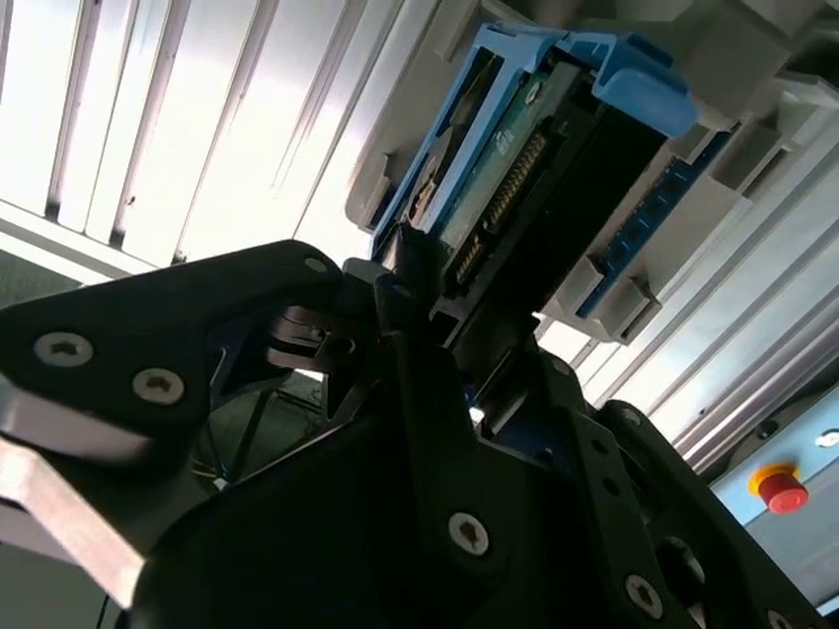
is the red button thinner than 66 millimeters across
yep

